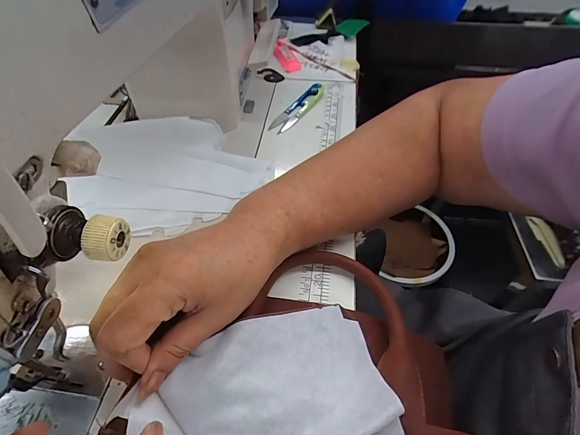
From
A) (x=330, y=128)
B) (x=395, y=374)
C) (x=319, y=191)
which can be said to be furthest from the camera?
(x=330, y=128)

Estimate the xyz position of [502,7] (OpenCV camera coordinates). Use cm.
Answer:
(44.6, -44.0, 71.2)

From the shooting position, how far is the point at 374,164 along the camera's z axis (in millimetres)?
276

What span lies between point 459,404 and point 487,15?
75.7cm

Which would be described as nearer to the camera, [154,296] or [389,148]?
[154,296]

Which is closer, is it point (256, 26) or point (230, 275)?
point (230, 275)

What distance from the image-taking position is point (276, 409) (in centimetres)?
20.4

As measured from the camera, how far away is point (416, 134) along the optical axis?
11.23 inches

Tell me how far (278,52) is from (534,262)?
1.849 feet

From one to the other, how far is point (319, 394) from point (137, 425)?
0.359 ft

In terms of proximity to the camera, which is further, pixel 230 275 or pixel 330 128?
pixel 330 128

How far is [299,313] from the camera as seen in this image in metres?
0.24

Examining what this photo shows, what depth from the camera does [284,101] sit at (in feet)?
1.44

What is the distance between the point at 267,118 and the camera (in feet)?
1.36

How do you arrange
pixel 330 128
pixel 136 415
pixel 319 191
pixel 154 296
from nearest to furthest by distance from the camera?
pixel 154 296, pixel 136 415, pixel 319 191, pixel 330 128

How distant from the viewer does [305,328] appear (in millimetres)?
239

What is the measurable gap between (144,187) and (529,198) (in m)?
0.33

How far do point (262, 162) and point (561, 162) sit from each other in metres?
0.25

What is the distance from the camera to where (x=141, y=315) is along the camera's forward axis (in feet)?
0.58

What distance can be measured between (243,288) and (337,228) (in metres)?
0.10

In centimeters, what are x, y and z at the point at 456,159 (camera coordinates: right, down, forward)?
(14.0, -4.9, 28.6)

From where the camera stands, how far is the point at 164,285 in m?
0.18

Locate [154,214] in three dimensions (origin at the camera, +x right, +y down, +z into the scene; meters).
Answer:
(-0.123, -0.003, 0.308)
